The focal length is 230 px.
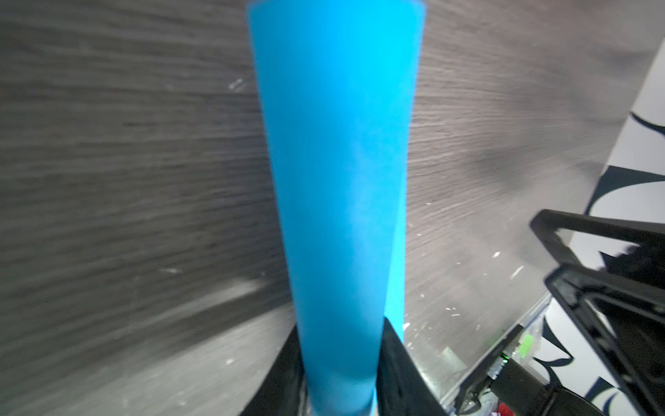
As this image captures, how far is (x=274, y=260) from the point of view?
9.5 centimetres

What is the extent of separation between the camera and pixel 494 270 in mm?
260

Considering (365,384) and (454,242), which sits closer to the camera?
(365,384)

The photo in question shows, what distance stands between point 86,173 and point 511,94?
204 millimetres

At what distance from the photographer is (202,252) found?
77mm

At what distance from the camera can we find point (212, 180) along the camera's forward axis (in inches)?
2.81

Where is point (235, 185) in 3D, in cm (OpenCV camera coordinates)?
(-3.4, -0.4, 7.6)

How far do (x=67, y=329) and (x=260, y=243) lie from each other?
5.4cm

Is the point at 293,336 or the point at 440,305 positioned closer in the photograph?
the point at 293,336

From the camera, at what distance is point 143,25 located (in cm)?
5.3

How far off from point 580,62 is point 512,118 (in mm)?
109

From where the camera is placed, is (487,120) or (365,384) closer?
(365,384)

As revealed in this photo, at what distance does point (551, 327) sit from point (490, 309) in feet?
1.576

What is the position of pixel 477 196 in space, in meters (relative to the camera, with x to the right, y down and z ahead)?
(0.102, -0.002, 0.172)

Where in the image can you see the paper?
(338,180)

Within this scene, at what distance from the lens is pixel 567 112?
22.0 centimetres

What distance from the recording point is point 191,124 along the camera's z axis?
6.4 centimetres

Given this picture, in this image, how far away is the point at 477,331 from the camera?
0.304 metres
